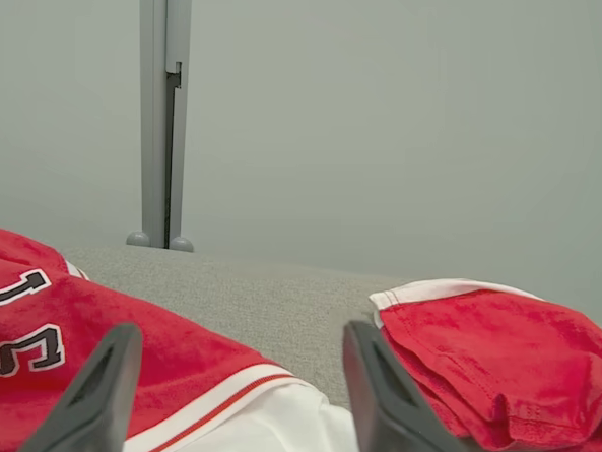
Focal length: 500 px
(1) So how far away from us is the surface at (89,14) in this picture, in meters? A rough figure will do.
Solution: Around 0.70 m
(2) So how far away from us is the folded red garment at (546,385) in this picture, in meters? A rough figure will do.
Solution: Around 0.29 m
(3) So how far away from us is the surface at (16,387) in this picture, in meters? A rough figure will do.
Solution: Around 0.21 m
